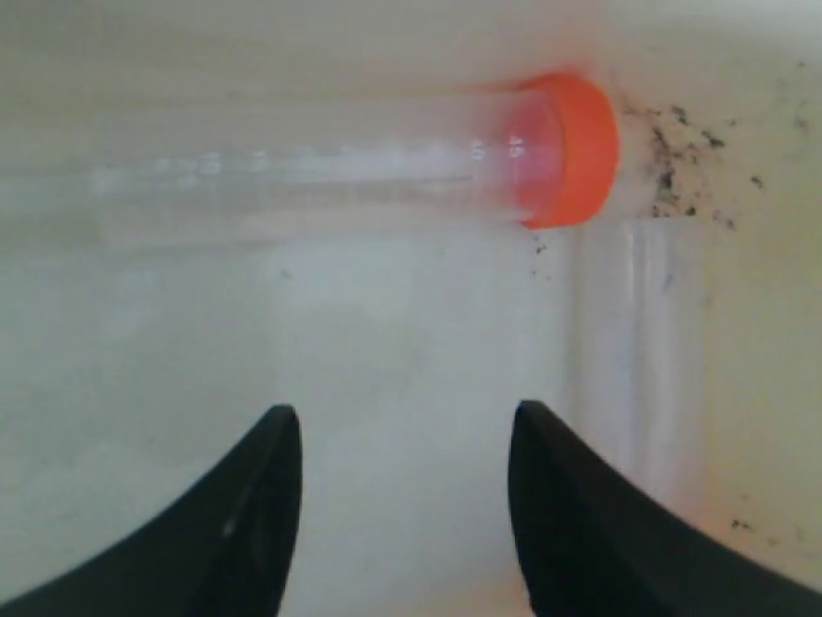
you're the gripper. is the orange-capped tube located at (387,169) less than 30 millimeters from your fingertips?
=> nope
